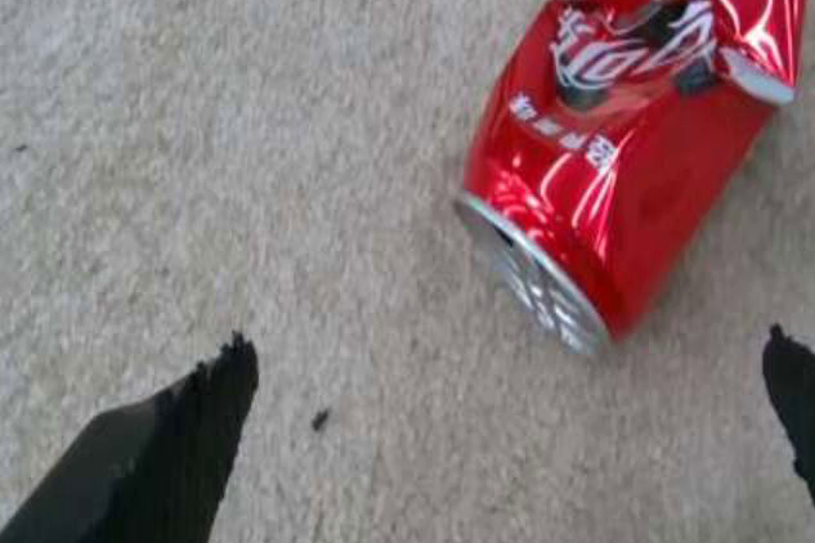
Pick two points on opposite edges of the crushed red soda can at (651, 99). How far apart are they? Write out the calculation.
True size: about 6.1 cm
Opposite edges: (527, 28), (747, 155)
Size in the image = sqrt((747 - 527)^2 + (155 - 28)^2) = 254 px
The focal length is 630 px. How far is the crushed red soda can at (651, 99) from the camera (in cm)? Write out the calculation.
Distance = focal length * true size / size in the image = 630 * 6.1 / 254 = 15.1 cm
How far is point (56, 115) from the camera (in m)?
0.238
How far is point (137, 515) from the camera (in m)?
0.082
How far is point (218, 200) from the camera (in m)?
0.213
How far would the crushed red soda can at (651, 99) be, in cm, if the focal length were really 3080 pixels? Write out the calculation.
Distance = focal length * true size / size in the image = 3080 * 6.1 / 254 = 74.0 cm
